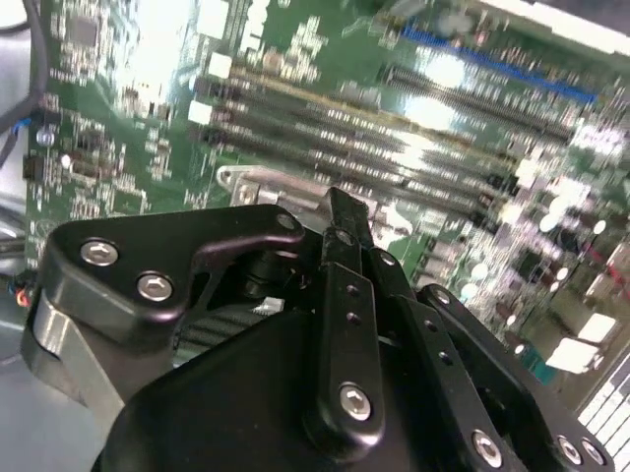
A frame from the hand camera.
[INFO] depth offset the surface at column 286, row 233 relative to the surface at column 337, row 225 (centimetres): -2.5
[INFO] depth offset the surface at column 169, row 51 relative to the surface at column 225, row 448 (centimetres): 11.8
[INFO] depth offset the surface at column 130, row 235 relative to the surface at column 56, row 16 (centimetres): -8.8
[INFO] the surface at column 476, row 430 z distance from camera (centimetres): 7.0
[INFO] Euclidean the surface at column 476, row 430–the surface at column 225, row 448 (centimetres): 4.5
